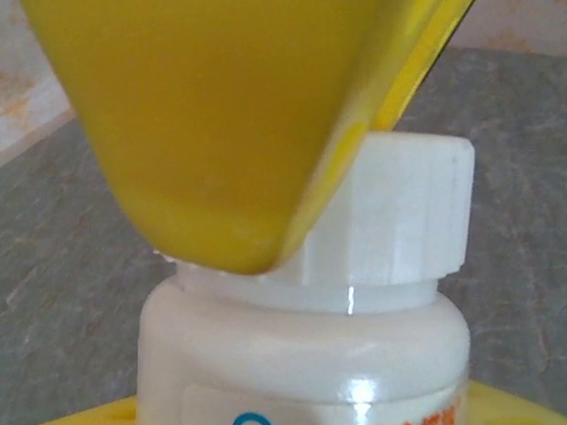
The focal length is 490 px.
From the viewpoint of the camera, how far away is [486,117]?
431mm

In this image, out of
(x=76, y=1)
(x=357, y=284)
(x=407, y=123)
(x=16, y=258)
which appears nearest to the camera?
(x=76, y=1)

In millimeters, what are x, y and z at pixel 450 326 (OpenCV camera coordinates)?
(21, 14, 61)

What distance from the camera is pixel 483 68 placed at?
0.501 metres

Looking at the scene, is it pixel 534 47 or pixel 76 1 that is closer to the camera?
pixel 76 1

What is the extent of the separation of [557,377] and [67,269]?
1.012 ft

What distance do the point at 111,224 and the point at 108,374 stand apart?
0.135 m

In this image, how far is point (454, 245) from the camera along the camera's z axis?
2.43 inches

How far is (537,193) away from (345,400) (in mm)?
343

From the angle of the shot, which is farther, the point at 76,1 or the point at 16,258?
the point at 16,258

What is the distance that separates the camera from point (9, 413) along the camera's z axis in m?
0.260

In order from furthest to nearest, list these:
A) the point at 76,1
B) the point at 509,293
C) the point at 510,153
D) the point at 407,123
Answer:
the point at 407,123, the point at 510,153, the point at 509,293, the point at 76,1

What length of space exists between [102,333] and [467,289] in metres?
0.221

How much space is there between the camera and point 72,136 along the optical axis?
0.489m

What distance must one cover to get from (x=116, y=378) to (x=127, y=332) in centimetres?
3.1

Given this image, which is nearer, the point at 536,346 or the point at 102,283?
the point at 536,346

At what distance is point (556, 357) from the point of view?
9.85 inches

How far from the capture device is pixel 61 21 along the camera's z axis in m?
0.036

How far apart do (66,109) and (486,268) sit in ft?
1.576

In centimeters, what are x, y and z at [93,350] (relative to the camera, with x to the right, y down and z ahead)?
(-11.2, 8.2, 28.6)

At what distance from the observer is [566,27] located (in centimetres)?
54.5

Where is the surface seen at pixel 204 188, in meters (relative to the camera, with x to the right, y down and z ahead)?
(-0.007, -0.002, 0.043)

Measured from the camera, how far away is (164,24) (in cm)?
3.5
